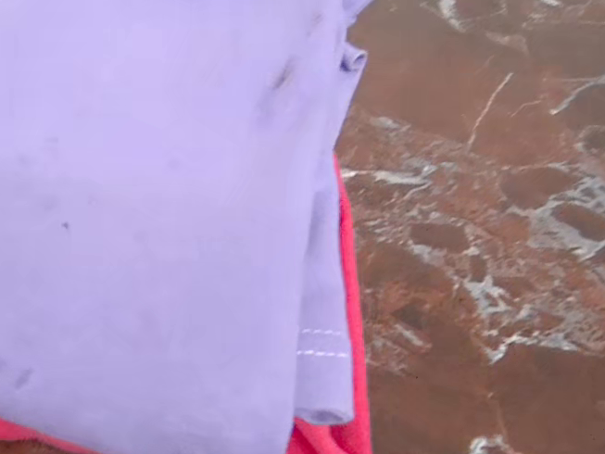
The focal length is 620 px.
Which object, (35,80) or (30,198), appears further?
(35,80)

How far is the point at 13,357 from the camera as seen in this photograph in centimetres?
13.7

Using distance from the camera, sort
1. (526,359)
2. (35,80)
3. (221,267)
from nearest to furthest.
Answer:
(221,267)
(35,80)
(526,359)

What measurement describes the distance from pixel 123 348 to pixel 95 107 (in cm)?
8.1

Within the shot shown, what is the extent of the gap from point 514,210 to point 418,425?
0.337 feet

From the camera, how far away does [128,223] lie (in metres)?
0.163

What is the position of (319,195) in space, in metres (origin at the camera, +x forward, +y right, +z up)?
(0.187, 0.002, 0.007)

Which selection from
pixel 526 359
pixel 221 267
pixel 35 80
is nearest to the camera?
pixel 221 267

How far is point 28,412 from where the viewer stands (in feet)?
0.438

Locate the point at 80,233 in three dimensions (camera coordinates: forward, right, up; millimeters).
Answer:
(159, -58, -1)

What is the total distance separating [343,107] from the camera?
0.695 ft

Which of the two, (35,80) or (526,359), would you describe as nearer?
(35,80)

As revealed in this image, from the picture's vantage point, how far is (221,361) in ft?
0.474

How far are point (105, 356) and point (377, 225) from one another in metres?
0.137

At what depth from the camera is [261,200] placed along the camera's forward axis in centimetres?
17.4

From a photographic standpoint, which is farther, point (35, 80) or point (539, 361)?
point (539, 361)

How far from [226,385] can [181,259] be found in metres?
0.034

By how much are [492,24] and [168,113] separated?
221 mm

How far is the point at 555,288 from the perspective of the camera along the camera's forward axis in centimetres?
25.1

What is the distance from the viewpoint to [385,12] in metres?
0.359

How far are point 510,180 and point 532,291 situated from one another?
0.176 feet

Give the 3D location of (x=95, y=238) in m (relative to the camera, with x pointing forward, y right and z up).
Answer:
(0.158, -0.054, -0.002)

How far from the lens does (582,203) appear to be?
28.4cm
